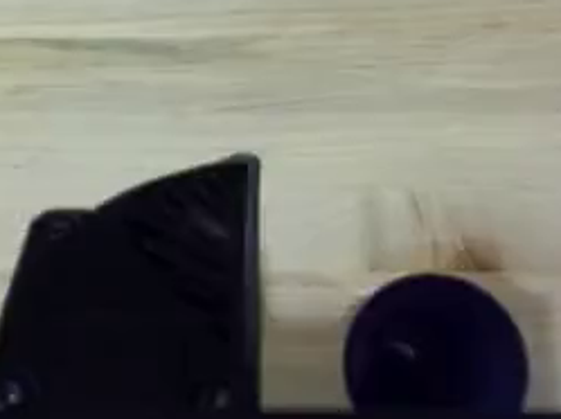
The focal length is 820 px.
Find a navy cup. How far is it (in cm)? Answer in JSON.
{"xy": [438, 345], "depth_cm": 37.4}
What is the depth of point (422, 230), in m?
0.451
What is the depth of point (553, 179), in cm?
45.8
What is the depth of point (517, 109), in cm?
47.1
